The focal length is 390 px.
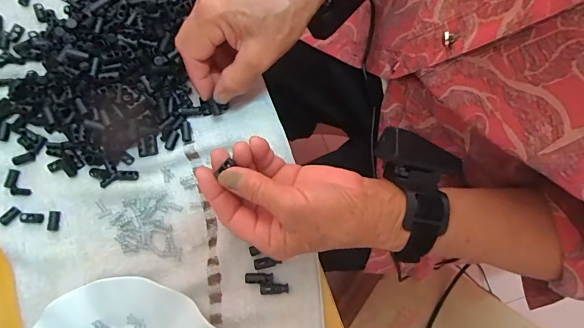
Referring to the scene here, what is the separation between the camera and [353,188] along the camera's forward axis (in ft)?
0.960

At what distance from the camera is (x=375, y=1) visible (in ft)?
1.320

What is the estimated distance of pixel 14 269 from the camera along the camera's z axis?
0.348 metres

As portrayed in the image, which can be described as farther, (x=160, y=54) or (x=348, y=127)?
(x=348, y=127)

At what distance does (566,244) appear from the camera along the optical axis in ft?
0.943

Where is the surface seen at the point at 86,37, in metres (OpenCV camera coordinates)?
(-0.184, -0.114, 0.346)

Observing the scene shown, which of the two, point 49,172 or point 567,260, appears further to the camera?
point 49,172

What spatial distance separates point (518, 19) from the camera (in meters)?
0.223

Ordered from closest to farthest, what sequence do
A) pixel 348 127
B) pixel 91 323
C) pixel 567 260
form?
pixel 567 260
pixel 91 323
pixel 348 127

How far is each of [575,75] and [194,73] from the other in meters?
0.271

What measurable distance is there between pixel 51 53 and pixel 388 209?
32.1 cm

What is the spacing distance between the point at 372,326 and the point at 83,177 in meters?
0.456

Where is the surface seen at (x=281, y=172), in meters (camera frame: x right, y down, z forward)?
(-0.009, 0.007, 0.325)

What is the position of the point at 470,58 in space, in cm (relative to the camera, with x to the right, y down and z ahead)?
(12.5, -7.4, 27.0)

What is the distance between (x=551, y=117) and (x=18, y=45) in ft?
1.550

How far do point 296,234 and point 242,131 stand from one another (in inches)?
4.95

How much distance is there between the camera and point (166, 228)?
0.355 m

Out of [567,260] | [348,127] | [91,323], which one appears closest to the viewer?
[567,260]

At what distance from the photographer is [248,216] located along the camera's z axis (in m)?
0.300

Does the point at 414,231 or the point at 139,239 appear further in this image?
the point at 139,239

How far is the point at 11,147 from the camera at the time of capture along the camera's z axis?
0.372 meters

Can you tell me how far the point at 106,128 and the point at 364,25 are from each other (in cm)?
28.7

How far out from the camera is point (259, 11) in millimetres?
298
